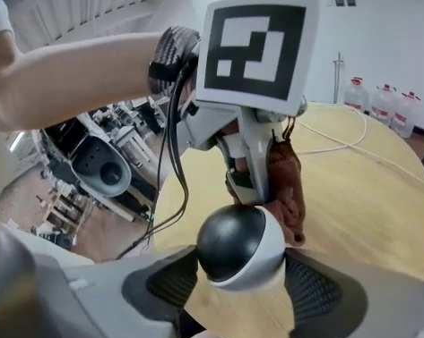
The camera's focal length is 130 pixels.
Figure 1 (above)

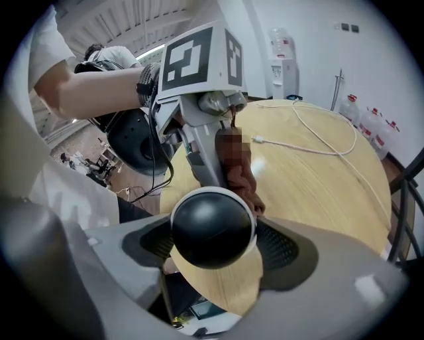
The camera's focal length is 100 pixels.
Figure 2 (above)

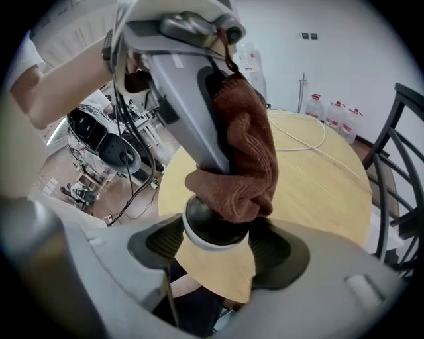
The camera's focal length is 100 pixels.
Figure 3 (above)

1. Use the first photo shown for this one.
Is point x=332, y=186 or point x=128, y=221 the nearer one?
point x=332, y=186
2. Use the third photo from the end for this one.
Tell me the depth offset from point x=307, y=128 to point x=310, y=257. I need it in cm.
about -21.7 centimeters
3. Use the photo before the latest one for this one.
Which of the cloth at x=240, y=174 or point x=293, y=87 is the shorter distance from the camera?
the cloth at x=240, y=174
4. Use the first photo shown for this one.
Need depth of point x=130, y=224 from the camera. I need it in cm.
about 158.4 centimeters
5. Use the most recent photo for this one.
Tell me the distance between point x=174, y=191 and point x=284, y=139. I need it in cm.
about 30.6 centimeters
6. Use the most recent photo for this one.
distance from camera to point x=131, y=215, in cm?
about 114.2 centimeters
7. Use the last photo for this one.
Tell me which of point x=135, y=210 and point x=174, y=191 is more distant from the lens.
point x=135, y=210
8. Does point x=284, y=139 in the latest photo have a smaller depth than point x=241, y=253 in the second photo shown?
nope
